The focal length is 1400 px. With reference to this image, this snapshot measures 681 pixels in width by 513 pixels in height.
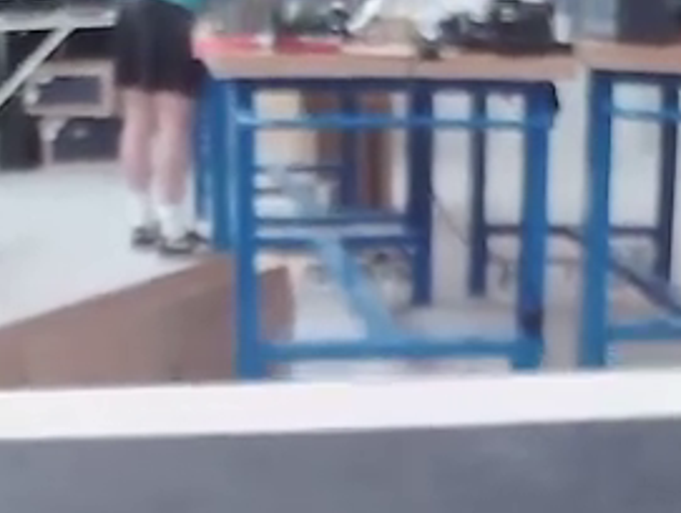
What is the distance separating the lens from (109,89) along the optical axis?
8.066m

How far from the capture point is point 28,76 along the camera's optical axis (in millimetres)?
7947

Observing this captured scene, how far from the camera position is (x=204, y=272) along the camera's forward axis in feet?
11.171

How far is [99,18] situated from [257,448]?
732.6 centimetres

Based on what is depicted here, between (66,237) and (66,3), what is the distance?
113.66 inches

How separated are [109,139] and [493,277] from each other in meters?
3.851

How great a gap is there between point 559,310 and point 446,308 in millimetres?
375

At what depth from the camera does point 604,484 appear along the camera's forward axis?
914mm

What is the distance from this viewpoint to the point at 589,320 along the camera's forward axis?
329.5cm

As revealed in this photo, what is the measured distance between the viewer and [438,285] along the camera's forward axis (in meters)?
4.693

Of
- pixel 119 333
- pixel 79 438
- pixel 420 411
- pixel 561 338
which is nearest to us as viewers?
pixel 79 438

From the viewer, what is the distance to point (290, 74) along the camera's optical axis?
2.973 m

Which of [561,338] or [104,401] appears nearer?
[104,401]

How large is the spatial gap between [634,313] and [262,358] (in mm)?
1202

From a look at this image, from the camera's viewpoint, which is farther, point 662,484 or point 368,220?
point 368,220

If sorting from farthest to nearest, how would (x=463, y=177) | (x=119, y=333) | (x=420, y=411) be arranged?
(x=463, y=177), (x=119, y=333), (x=420, y=411)

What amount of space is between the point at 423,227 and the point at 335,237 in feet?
1.002

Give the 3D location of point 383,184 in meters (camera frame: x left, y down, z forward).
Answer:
(-0.167, -0.279, 5.402)

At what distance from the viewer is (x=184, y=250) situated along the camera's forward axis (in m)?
5.401

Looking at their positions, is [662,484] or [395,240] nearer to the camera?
[662,484]

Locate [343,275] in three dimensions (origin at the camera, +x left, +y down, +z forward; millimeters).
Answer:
(-7, 56, 4168)

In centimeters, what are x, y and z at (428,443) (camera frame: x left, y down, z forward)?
(-6.3, 13.3, 98.9)

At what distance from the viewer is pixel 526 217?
10.920ft
